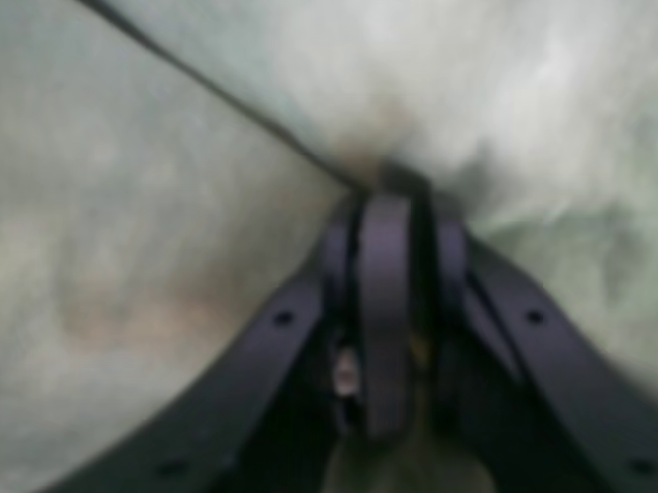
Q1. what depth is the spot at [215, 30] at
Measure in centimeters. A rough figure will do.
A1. Approximately 11 cm.

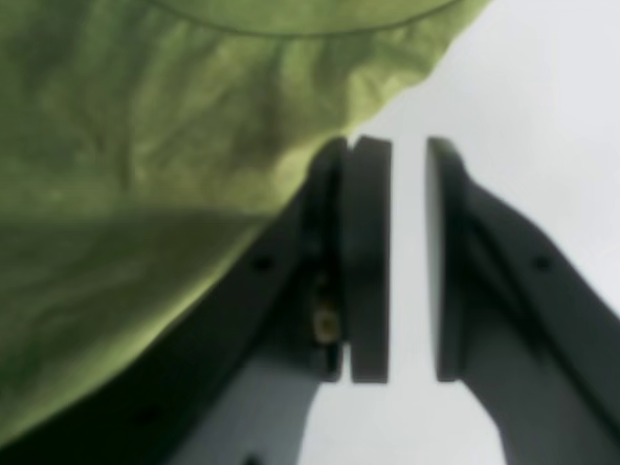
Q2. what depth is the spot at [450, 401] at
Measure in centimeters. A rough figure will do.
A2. Approximately 21 cm.

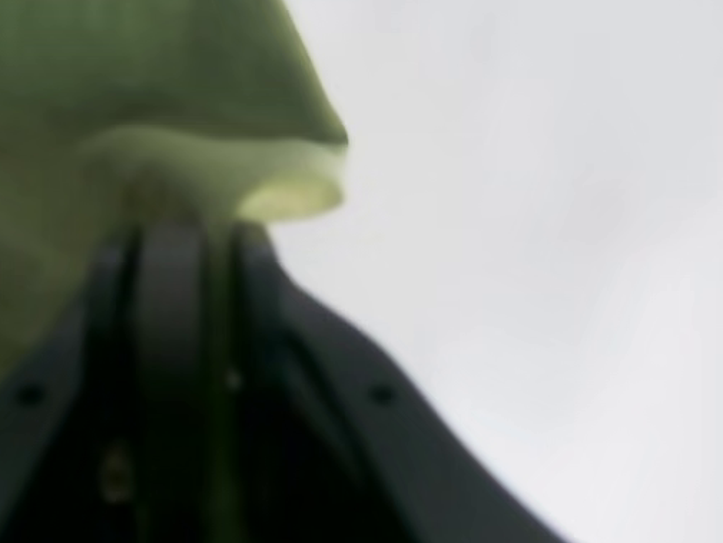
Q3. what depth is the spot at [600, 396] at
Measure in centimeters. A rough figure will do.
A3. Approximately 23 cm.

